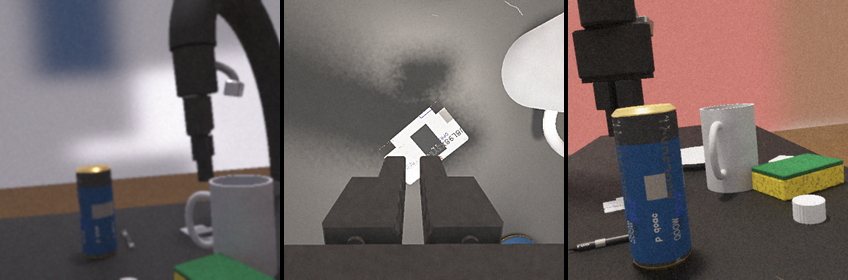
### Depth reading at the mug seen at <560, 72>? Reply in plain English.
Looks like 12.9 centimetres.

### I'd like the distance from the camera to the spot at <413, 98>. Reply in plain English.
21.8 centimetres.

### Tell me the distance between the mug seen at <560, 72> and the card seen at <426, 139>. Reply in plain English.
About 13.3 centimetres apart.

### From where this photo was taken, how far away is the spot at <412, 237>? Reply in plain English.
25.6 centimetres, roughly.

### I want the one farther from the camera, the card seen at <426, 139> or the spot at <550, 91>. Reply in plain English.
Probably the card seen at <426, 139>.

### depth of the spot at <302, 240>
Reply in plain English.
That's 25.4 centimetres.

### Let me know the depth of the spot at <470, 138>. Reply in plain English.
Close to 22.9 centimetres.

